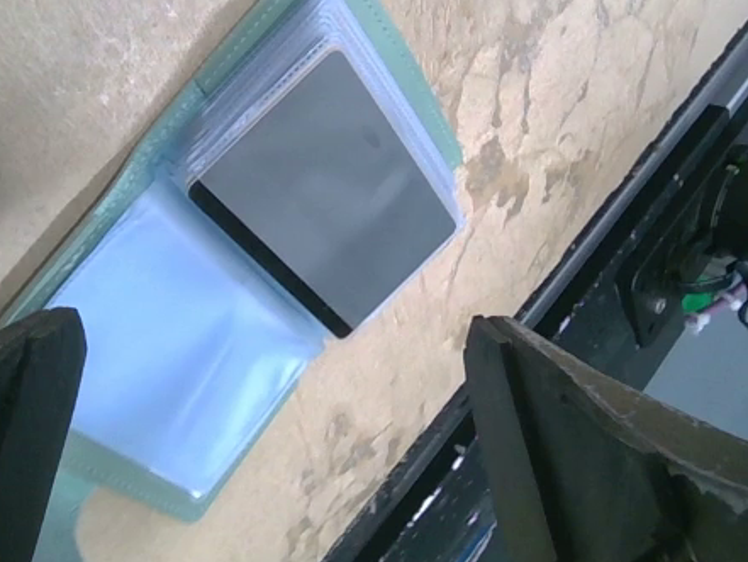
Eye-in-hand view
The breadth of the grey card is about 5.3 cm.
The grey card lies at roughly 20.4 cm from the camera.
